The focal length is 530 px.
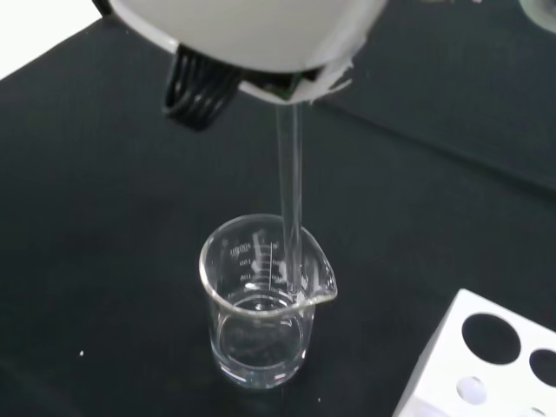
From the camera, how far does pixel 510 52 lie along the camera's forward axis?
604mm

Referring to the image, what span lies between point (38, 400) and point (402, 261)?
0.27 m

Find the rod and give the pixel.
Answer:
[290, 203]

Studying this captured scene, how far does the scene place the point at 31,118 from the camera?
49.2 centimetres

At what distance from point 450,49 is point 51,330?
0.49 metres

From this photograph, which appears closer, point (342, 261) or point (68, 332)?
point (68, 332)

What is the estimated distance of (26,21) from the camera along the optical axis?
1.957 feet

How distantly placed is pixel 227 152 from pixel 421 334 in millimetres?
228

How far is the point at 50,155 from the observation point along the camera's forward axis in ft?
1.52

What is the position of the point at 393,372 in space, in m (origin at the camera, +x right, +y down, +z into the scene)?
(0.074, 0.107, 0.350)

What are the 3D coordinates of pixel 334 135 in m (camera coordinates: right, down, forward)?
(0.051, -0.070, 0.499)

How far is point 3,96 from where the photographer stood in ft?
1.68

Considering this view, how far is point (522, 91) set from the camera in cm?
55.6

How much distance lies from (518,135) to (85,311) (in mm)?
413

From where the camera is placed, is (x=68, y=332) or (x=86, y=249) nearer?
(x=68, y=332)

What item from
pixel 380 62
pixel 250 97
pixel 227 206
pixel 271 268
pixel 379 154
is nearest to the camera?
pixel 271 268

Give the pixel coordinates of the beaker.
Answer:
(260, 303)

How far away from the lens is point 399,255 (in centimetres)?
41.1

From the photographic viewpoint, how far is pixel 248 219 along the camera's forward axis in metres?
0.30
